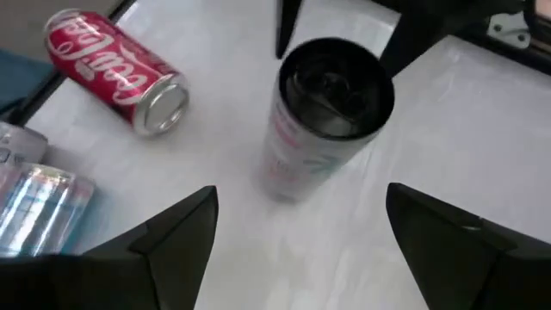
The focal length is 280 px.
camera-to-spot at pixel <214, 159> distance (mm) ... 272
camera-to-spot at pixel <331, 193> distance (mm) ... 273
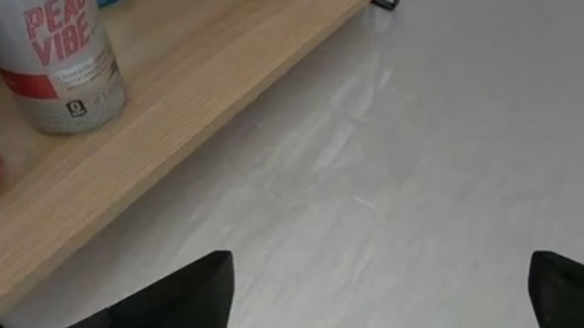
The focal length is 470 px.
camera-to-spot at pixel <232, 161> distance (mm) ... 329
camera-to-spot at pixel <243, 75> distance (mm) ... 309
